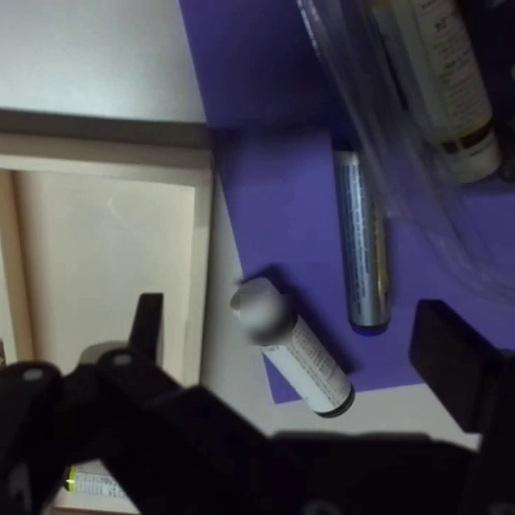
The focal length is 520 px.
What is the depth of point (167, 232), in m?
0.234
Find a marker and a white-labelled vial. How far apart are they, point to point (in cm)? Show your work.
Marker: at (365, 251), depth ~ 22.2 cm
White-labelled vial: at (310, 368), depth ~ 24.1 cm
Offset in the image plane ~ 5.7 cm
Depth offset = 24.1 - 22.2 = 1.9 cm
Total distance = sqrt(offset in the image plane**2 + depth offset**2) = sqrt(5.7**2 + 1.9**2) = 6.0 cm
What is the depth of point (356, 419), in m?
0.292
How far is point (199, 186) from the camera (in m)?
0.199
